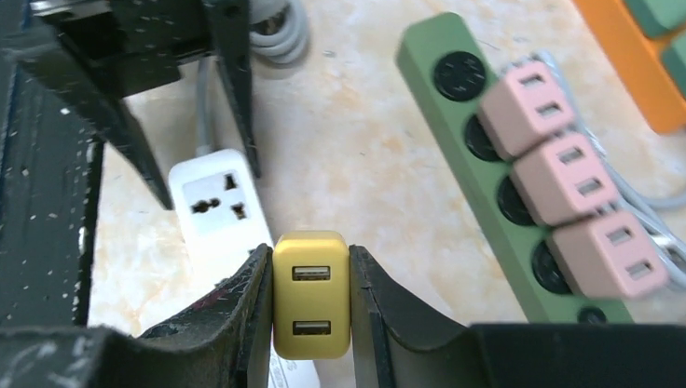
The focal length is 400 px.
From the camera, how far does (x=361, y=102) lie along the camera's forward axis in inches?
11.63

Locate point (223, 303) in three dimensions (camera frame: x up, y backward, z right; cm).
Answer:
(-2.5, -8.9, -2.7)

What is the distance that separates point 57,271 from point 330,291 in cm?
23.1

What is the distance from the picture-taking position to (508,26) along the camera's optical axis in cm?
31.2

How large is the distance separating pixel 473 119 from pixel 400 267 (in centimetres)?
10.7

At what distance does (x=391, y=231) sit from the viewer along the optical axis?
0.275 meters

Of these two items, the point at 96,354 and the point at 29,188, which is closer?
the point at 96,354

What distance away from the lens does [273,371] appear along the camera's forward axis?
22.5 cm

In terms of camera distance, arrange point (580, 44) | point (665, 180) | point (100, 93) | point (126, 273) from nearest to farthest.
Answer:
point (100, 93), point (126, 273), point (665, 180), point (580, 44)

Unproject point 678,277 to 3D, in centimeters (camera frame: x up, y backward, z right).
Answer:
(-4.6, -22.3, 18.2)

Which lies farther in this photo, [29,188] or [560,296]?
[29,188]

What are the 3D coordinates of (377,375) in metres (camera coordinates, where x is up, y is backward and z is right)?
(-0.035, -0.078, 0.007)

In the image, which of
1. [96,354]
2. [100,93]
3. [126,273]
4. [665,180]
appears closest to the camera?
[96,354]

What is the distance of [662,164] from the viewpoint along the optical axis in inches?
11.42

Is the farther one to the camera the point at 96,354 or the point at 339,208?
the point at 339,208

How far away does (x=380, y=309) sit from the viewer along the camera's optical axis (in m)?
0.087

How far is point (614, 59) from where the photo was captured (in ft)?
0.990

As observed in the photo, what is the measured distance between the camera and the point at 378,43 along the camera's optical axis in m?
0.306

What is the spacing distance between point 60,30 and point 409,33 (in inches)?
7.99

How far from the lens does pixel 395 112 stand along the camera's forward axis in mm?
294

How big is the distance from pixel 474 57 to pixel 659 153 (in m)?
0.152

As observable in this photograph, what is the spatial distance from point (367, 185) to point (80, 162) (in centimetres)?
20.5
